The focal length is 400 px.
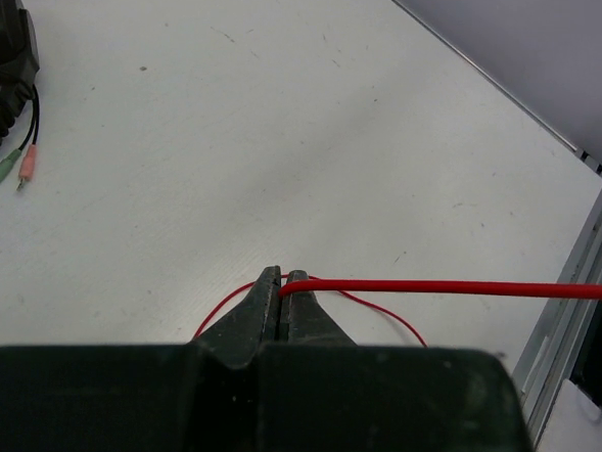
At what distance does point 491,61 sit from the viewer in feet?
2.07

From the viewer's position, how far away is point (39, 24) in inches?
15.91

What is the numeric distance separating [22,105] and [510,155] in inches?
21.45

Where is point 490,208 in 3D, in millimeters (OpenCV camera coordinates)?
(224, -21, 474)

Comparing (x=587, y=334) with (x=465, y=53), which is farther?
(x=465, y=53)

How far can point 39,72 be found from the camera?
38.0 centimetres

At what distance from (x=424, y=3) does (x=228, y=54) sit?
1.212 feet

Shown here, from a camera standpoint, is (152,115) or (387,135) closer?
(152,115)

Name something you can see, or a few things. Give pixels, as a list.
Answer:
- cable [461,284]

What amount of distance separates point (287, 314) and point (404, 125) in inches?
17.31

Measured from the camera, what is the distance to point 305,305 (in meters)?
0.11

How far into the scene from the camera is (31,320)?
0.948 ft

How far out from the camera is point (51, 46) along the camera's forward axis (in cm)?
39.7

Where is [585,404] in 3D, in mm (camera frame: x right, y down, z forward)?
(283, 177, 391)

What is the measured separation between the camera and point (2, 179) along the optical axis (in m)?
0.33

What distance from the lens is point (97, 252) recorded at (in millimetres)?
324

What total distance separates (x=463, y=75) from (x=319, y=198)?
329 millimetres

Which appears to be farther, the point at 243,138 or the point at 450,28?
the point at 450,28
